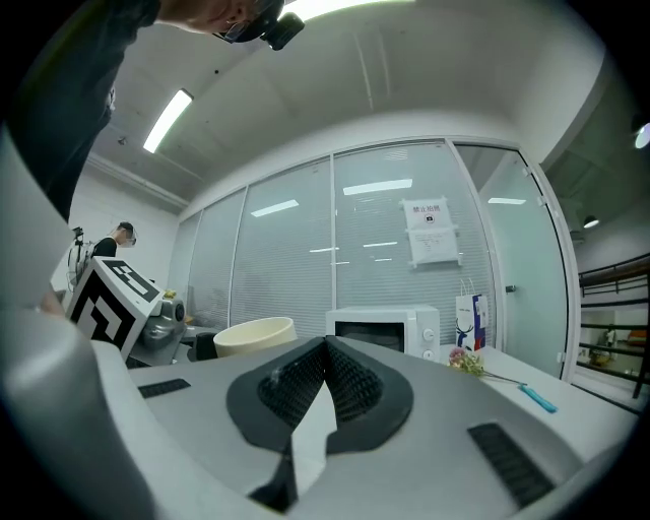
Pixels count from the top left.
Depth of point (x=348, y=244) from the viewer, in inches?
41.9
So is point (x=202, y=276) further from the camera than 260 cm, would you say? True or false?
false
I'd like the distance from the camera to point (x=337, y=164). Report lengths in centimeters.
126.2
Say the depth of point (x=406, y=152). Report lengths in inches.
41.6
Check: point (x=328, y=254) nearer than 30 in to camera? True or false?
false
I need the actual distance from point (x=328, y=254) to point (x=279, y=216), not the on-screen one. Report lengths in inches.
24.5
